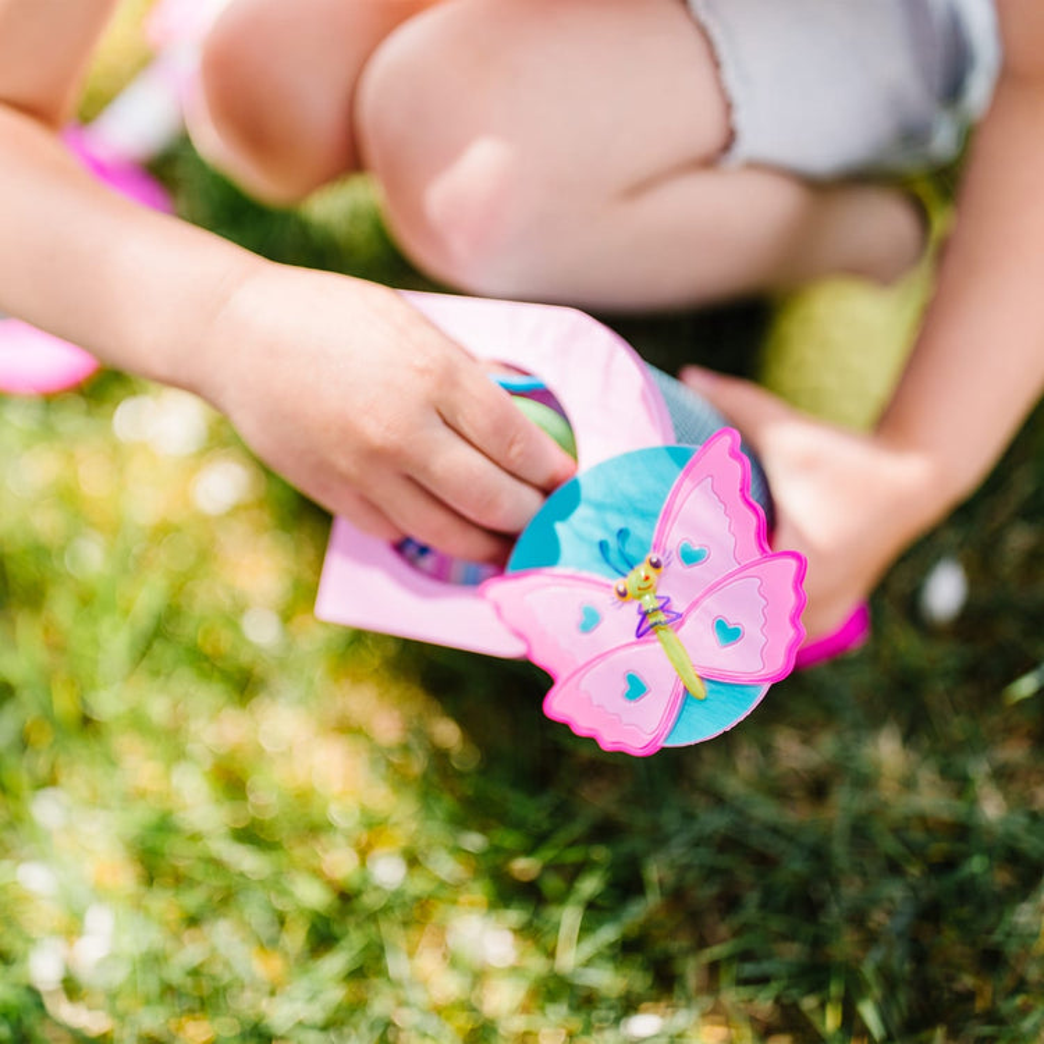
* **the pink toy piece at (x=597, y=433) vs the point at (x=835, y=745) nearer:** pink toy piece at (x=597, y=433)
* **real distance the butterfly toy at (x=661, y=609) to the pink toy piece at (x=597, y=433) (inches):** 2.6
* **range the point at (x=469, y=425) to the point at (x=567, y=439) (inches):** 1.4
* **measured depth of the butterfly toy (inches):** 17.3
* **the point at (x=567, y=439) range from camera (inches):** 19.7
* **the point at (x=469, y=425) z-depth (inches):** 18.9
